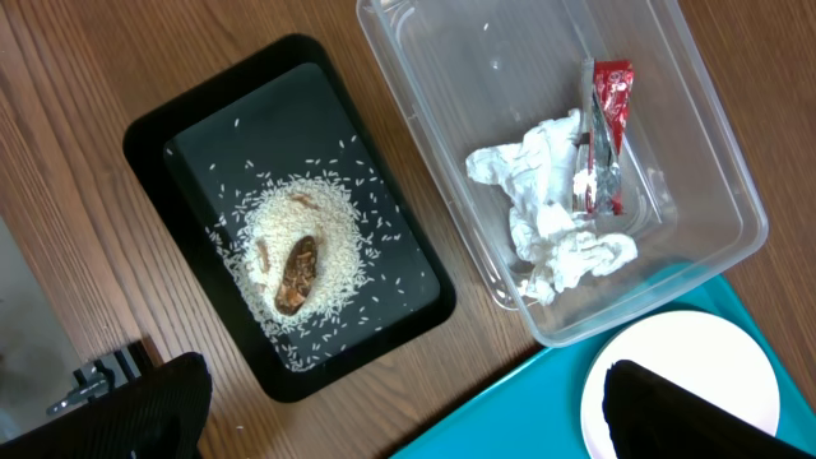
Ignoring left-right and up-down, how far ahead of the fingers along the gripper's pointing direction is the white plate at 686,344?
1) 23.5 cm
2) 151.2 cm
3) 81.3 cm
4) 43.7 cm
1
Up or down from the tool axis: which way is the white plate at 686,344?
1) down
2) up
1
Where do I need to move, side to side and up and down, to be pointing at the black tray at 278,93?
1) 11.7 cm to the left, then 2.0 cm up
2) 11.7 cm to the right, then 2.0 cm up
1
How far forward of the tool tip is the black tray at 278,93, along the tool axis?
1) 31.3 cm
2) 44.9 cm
1
